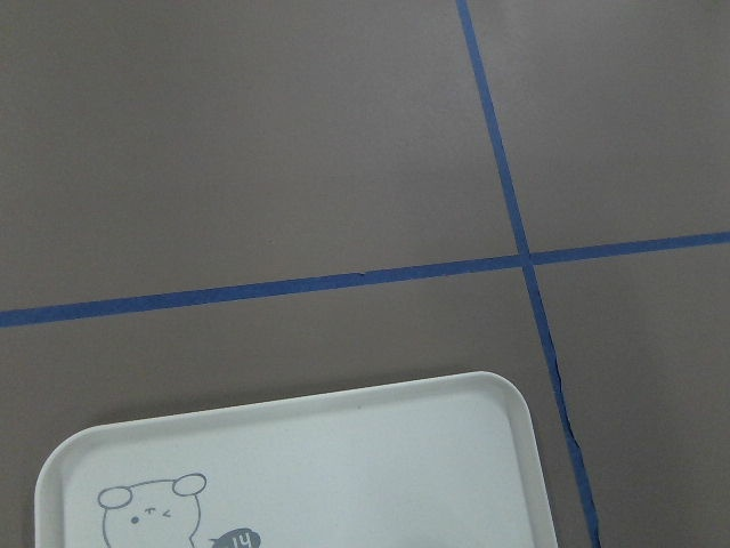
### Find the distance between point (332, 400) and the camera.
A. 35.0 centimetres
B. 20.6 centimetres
A.

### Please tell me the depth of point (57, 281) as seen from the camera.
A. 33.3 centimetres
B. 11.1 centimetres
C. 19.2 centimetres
A.

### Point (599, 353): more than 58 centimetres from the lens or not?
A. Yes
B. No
B.

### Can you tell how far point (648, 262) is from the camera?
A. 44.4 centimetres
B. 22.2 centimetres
A.

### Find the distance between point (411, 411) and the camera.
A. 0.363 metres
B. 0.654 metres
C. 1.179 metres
A.

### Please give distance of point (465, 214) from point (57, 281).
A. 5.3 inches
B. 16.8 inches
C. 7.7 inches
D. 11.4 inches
D.

